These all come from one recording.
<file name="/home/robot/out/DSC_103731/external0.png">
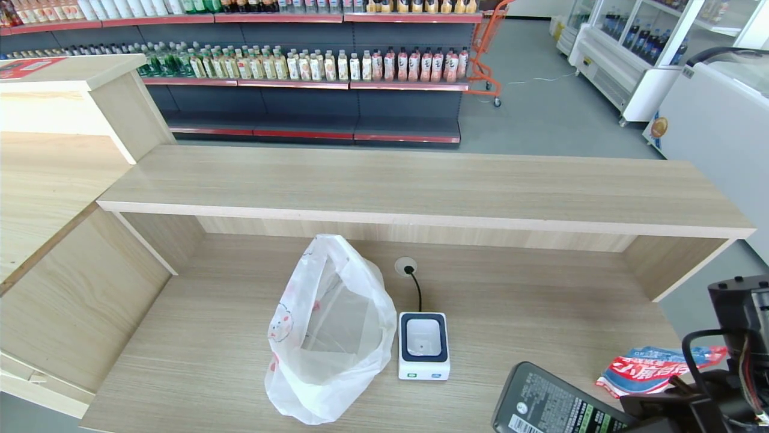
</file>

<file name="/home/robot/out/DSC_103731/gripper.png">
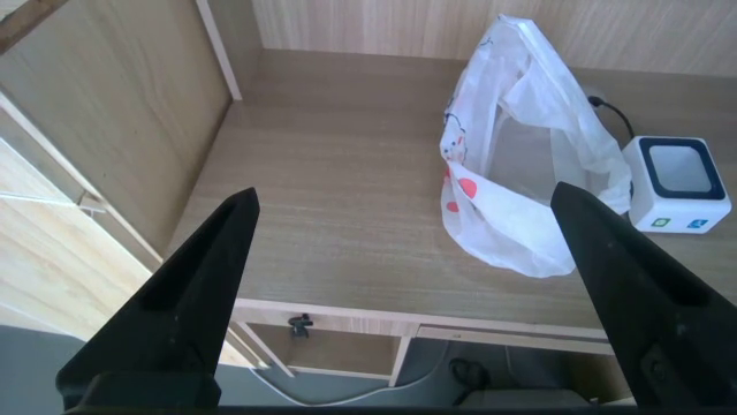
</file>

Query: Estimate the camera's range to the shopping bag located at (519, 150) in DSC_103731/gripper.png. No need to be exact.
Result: 54 centimetres
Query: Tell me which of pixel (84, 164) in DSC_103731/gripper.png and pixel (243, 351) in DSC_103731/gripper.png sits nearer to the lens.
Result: Pixel (84, 164) in DSC_103731/gripper.png
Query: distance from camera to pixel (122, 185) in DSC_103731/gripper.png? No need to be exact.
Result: 40 centimetres
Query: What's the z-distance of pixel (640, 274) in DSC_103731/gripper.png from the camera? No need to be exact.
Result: 9 centimetres
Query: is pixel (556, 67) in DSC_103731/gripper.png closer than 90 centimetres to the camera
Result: Yep
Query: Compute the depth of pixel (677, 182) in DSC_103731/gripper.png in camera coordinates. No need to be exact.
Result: 44 centimetres
